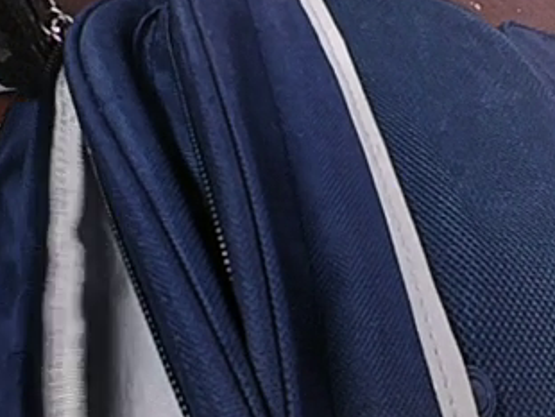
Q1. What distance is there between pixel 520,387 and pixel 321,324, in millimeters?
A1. 48 mm

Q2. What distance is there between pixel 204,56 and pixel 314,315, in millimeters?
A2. 67 mm

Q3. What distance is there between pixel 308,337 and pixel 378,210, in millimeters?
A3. 40 mm

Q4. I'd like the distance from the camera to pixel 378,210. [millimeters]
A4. 138 mm

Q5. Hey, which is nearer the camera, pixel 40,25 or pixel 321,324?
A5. pixel 321,324

